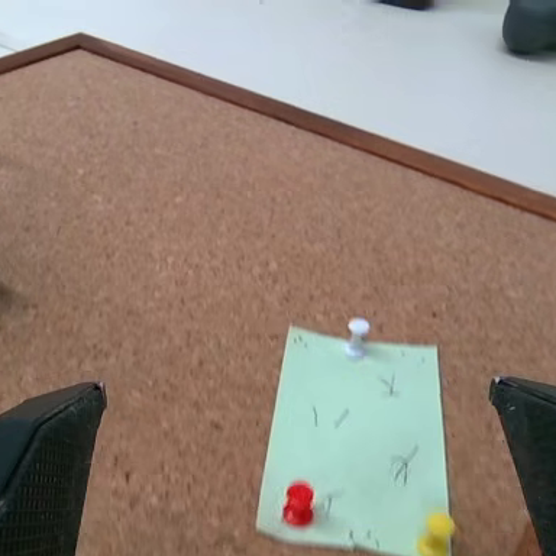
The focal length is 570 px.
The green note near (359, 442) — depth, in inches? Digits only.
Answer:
6.5
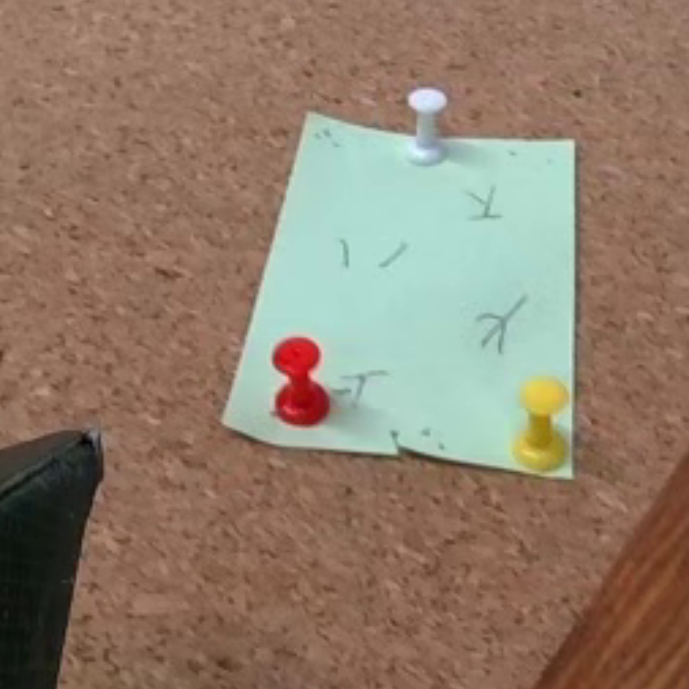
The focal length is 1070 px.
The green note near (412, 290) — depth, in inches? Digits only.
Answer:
6.9
